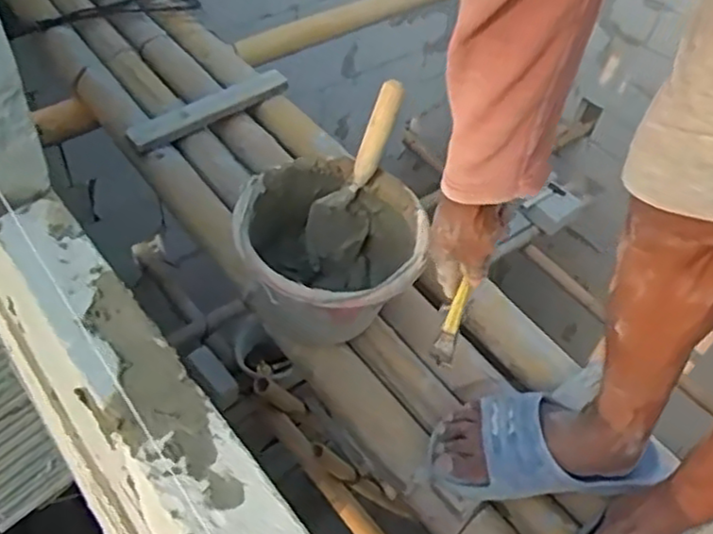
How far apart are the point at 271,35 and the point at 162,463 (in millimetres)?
1188

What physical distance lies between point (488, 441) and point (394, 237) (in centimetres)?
29.3

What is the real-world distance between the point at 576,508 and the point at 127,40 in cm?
107.8

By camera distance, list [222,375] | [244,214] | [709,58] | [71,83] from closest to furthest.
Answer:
[709,58] < [244,214] < [71,83] < [222,375]

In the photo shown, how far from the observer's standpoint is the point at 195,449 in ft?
1.712

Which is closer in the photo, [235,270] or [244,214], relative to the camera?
[244,214]

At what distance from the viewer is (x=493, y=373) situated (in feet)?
2.962

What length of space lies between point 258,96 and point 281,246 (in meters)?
0.377

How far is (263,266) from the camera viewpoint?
769 mm

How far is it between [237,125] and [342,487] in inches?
53.36

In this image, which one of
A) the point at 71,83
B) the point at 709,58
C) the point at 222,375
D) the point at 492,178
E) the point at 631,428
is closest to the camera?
the point at 709,58

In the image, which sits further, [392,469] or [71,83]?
[71,83]

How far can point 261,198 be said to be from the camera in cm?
86.1

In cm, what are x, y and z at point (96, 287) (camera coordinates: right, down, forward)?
(-23.8, 1.8, 61.0)

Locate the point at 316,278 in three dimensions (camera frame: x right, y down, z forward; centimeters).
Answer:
(-5.5, 1.6, 92.4)

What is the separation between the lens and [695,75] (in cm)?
43.2

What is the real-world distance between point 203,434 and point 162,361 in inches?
3.07

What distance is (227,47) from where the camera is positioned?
1344 mm

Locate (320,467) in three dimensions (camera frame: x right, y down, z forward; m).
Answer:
(-0.115, 0.636, 2.167)

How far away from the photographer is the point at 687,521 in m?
0.668

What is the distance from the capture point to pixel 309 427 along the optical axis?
2.437 metres

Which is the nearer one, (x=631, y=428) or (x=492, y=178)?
(x=492, y=178)

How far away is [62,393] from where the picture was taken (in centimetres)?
85.0
